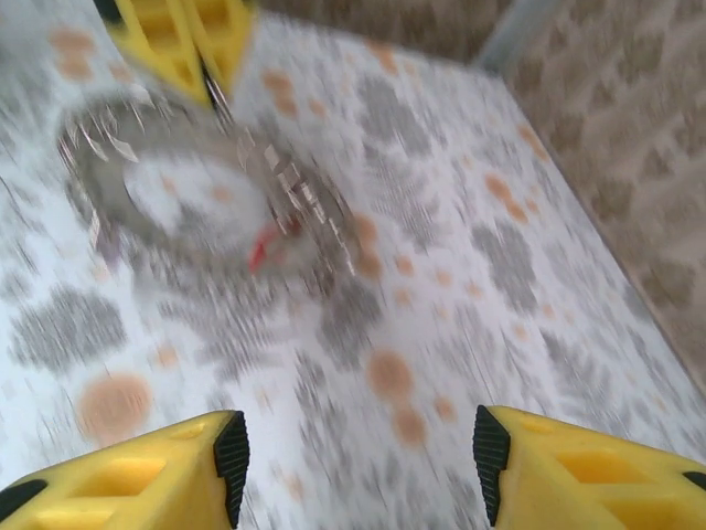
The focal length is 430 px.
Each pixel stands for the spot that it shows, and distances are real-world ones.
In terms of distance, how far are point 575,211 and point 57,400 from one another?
624 millimetres

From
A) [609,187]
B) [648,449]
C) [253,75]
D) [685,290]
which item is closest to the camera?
[648,449]

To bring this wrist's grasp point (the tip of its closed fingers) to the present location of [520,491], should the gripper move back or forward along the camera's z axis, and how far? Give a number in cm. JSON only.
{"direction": "back", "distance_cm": 2.0}

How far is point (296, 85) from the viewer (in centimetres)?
51.5

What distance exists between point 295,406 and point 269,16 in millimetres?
522

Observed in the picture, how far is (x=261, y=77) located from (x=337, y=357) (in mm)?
343

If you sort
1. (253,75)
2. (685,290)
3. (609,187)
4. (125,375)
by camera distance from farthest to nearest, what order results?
1. (609,187)
2. (685,290)
3. (253,75)
4. (125,375)

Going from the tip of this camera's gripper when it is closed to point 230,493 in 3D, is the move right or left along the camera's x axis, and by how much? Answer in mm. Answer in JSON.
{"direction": "left", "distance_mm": 26}

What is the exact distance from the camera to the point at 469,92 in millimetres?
686

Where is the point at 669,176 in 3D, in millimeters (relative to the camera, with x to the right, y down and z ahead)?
(409, -116, 557)

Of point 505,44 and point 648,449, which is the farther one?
point 505,44

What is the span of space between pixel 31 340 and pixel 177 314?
3.38 inches

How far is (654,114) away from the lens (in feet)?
1.89

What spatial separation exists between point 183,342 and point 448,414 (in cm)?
21.2

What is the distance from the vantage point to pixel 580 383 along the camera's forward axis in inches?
16.77

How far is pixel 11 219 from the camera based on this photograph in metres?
0.30

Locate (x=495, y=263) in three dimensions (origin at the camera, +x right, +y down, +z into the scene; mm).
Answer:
(155, -1, 477)

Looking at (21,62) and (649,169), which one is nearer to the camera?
(21,62)

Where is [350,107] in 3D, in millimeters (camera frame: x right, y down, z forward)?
(-7, -195, 534)

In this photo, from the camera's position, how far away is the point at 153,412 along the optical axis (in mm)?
268

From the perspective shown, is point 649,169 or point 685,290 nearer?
point 685,290

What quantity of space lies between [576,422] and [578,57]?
571mm

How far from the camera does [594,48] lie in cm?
65.3

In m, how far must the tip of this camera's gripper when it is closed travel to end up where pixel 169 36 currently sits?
0.14

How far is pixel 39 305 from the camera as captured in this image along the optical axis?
0.906ft

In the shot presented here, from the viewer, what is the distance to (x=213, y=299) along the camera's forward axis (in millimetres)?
324

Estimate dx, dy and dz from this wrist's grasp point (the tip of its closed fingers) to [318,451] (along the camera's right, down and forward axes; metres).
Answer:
(-0.027, 0.092, 0.201)
